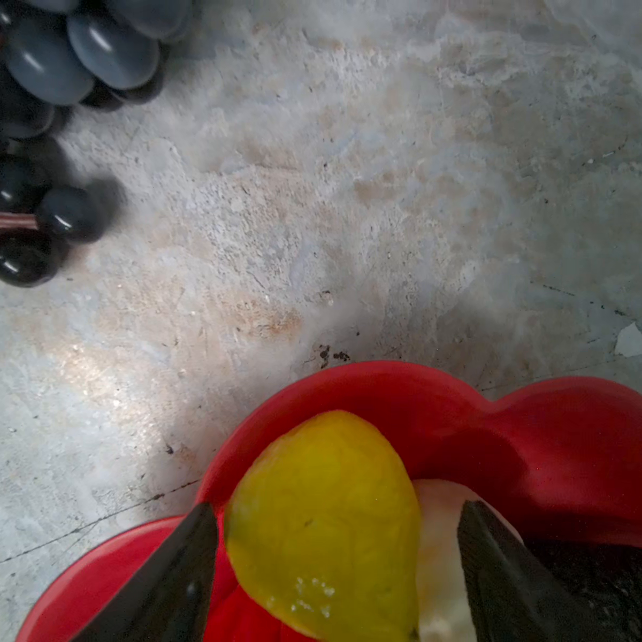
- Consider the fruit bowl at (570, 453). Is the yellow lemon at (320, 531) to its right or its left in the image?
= left
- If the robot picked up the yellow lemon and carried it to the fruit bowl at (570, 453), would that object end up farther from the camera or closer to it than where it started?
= farther
